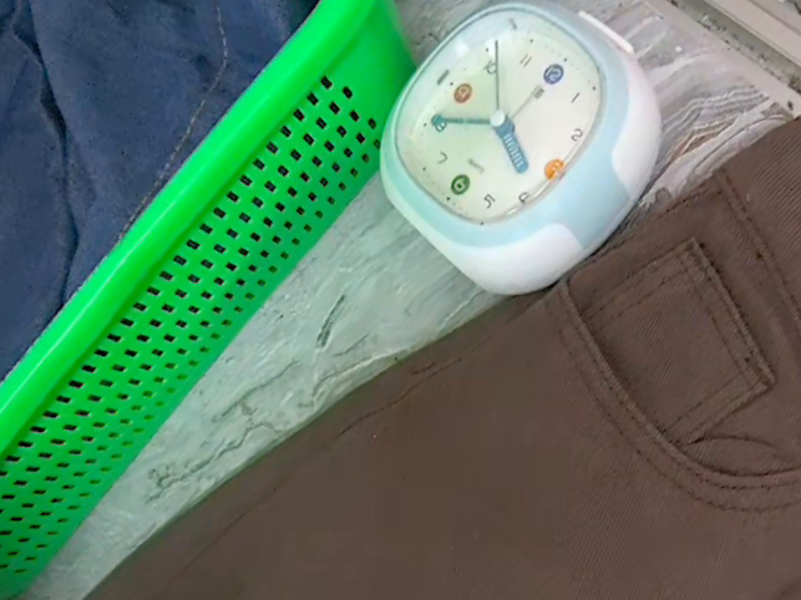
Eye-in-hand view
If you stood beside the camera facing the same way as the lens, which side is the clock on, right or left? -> Right.
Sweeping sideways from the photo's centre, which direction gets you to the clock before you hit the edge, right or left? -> Right.
